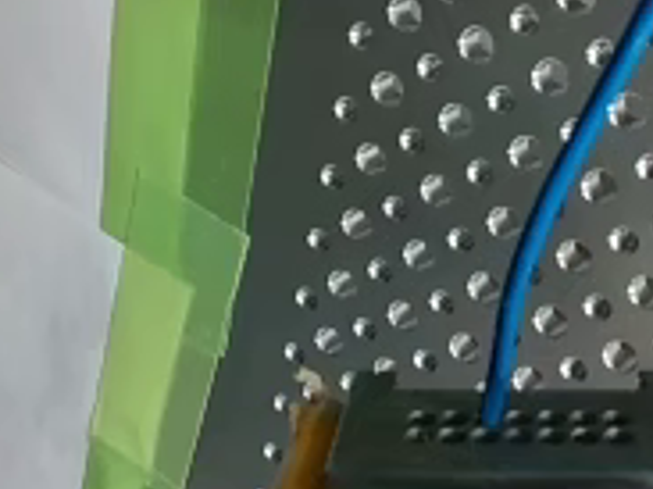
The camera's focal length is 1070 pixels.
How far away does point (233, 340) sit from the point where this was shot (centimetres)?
33.6 centimeters

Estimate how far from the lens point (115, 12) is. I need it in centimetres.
31.3 centimeters

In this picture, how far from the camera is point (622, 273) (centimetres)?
25.4 centimeters

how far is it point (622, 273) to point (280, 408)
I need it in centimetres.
12.6 centimeters

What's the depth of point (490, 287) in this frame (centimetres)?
27.9 centimeters

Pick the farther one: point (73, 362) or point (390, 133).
Point (73, 362)

